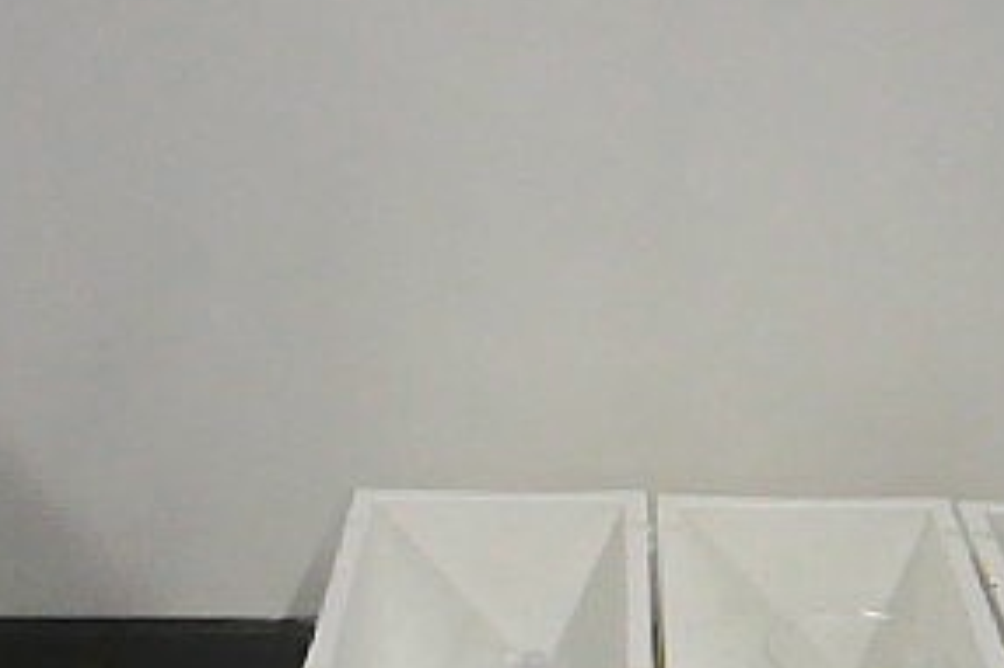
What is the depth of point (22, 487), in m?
0.971
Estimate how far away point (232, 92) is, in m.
0.875
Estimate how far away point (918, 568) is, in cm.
89.8
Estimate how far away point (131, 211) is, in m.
0.896
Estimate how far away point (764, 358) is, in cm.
93.3
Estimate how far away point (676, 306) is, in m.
0.922
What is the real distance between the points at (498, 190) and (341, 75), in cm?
9.9
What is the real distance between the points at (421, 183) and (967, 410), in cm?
31.9
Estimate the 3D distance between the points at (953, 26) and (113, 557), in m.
0.546
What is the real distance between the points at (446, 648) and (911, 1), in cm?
41.5
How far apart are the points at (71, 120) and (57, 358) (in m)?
0.133
